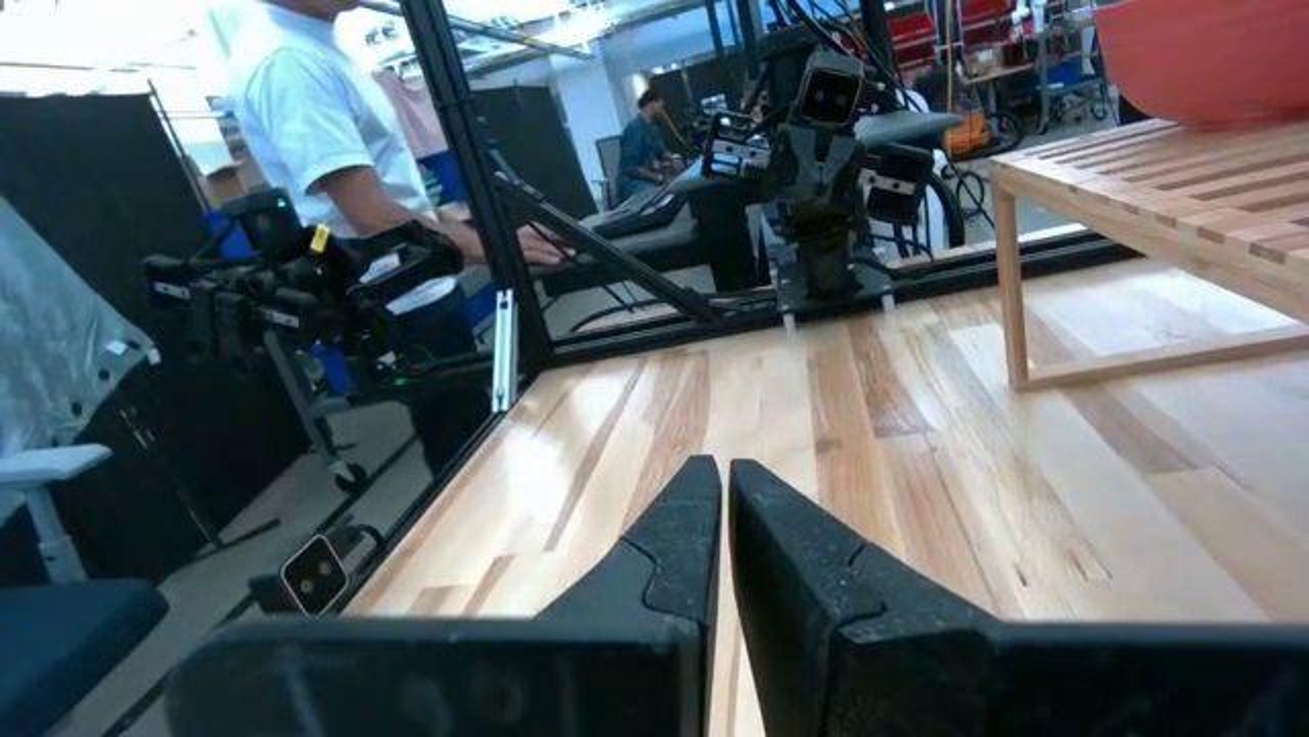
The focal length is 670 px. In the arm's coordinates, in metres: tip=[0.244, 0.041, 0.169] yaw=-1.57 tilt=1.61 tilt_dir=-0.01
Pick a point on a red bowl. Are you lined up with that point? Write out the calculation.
Red bowl: at (1201, 54)
Where the gripper would land if lowered vertically: below the image
Error right in the image ≈ 0.250 m
Error up in the image ≈ 0.231 m
Image right, in the arm's axes = (cos(yaw), sin(yaw)) = (cos(-1.57), sin(-1.57)) = (0.001, -1.000)
Image up, in the arm's axes = (-sin(yaw), cos(yaw)) = (1.000, 0.001)
Move = error right × image right + error up × image up = 0.250 × (0.001, -1.000) + 0.231 × (1.000, 0.001) = (0.231, -0.250) m
New position = tip + move = (0.244, 0.041) + (0.231, -0.250) = (0.475, -0.209) m
Distance to move = √(0.231² + (-0.250)²) = 0.340 m
Lined up (within 0.02 m)? 0.340 ≥ 0.02, so no
